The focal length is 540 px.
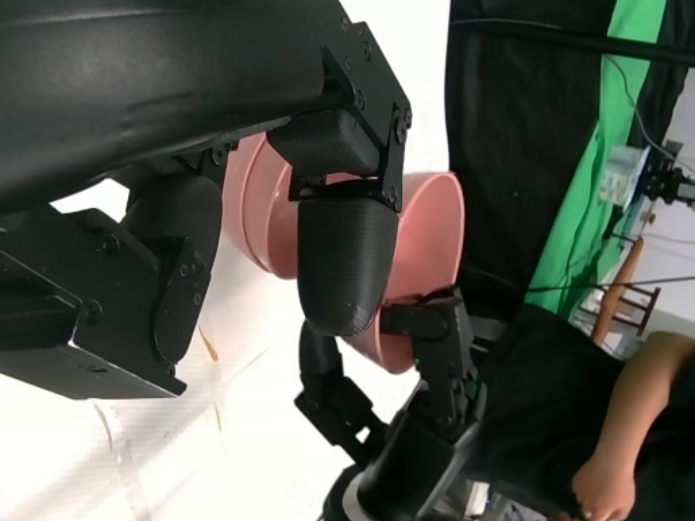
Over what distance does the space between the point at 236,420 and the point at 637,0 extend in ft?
2.587

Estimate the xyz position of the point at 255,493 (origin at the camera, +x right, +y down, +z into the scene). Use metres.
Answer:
(-0.096, 0.242, 0.562)

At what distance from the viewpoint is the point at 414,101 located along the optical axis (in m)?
0.542

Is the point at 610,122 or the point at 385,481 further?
the point at 610,122

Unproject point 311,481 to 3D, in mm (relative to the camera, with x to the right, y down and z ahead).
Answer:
(-45, 271, 666)

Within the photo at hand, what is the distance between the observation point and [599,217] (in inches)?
43.56

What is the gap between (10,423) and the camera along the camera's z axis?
0.294 m

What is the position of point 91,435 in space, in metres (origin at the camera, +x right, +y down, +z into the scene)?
(-0.167, 0.114, 0.347)

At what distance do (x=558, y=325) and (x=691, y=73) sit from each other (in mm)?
1199

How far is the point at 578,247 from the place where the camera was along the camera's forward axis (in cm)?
105.6

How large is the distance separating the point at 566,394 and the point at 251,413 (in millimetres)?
665

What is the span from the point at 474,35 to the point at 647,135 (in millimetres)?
509

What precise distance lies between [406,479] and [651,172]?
1.194m

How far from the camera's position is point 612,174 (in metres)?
0.990

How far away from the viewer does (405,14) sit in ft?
1.546

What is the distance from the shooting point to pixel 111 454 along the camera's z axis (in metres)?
0.369

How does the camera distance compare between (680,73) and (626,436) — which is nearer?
(626,436)

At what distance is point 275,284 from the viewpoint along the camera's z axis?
45.5 cm

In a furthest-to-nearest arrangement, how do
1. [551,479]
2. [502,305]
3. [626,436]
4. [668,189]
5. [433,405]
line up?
[668,189]
[502,305]
[551,479]
[626,436]
[433,405]

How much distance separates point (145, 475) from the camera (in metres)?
0.406

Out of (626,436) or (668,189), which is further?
(668,189)

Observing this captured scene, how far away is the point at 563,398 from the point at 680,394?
0.593 ft

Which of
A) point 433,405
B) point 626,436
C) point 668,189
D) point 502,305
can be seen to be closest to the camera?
point 433,405
